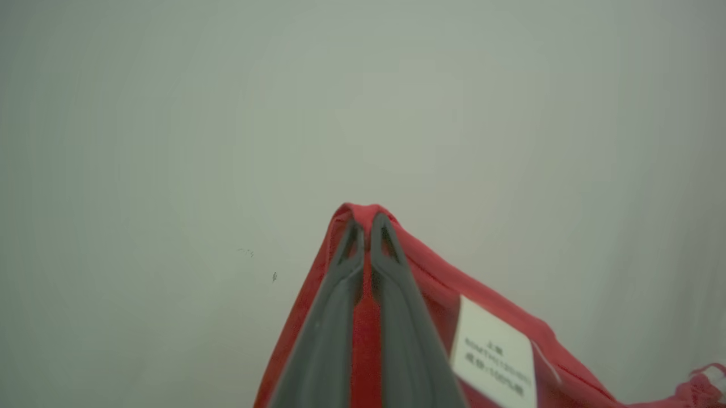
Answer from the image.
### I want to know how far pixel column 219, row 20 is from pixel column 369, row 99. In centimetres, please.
22.4 cm

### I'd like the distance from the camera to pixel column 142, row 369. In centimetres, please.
24.0 cm

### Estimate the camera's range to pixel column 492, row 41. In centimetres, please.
41.6 cm

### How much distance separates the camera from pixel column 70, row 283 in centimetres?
21.1 cm

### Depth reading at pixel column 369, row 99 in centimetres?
40.1 cm

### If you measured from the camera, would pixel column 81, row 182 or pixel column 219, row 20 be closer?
pixel column 81, row 182

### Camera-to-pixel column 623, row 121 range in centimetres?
45.2 cm

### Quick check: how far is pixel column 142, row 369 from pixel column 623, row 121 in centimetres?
75.1 cm

